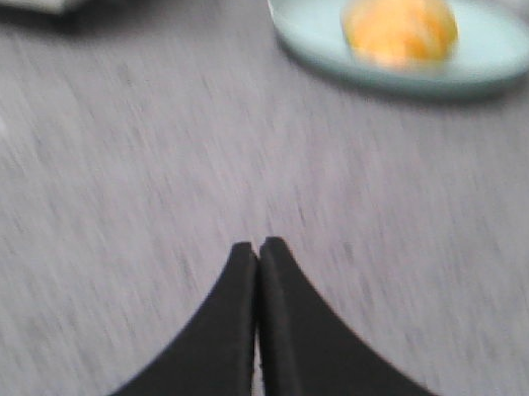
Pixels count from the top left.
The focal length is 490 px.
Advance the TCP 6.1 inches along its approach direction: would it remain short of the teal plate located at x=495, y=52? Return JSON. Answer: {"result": true}
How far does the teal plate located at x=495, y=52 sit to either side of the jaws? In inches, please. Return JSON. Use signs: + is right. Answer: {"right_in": 7.6}
